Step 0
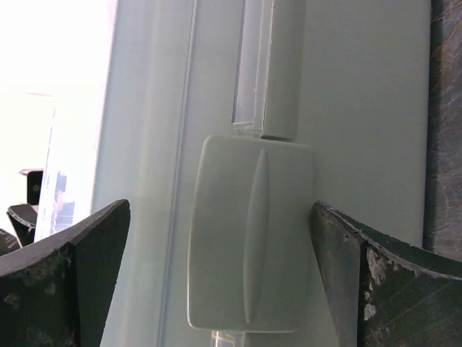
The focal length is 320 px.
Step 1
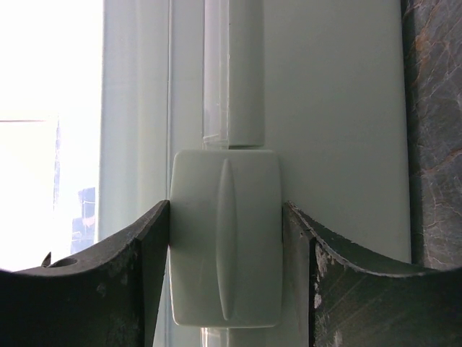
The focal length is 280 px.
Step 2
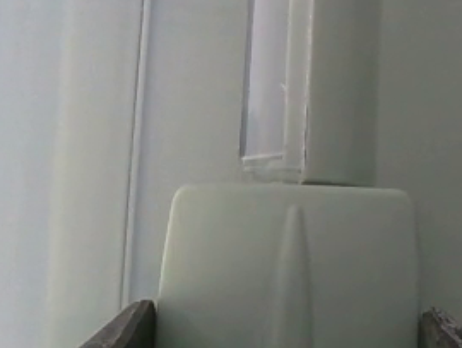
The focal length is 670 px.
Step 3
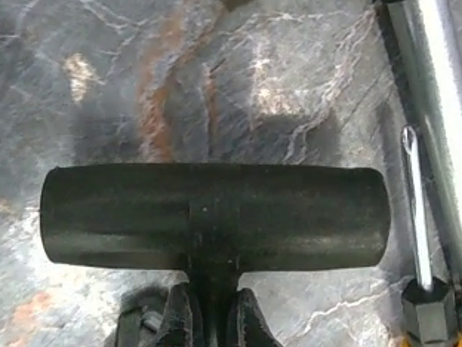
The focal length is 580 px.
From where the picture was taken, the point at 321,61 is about 14.0 cm away.
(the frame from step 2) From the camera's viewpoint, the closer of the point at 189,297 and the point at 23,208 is the point at 189,297.
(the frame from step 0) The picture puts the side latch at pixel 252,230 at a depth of 14.7 cm.
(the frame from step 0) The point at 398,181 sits 17.6 cm from the camera.
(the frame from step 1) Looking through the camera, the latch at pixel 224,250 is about 13.8 cm away.
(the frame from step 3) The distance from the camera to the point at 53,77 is 13.5 cm.
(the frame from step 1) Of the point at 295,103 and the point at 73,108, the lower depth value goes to the point at 295,103.
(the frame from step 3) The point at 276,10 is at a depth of 13.5 cm.
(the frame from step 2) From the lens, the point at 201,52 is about 18.5 cm away.
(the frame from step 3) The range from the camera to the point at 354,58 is 14.0 cm.
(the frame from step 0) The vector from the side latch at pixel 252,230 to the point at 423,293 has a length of 8.5 cm.
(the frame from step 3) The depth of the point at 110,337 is 16.0 cm.
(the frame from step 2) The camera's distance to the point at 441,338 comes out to 12.0 cm.
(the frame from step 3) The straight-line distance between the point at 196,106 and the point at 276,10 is 2.8 cm.
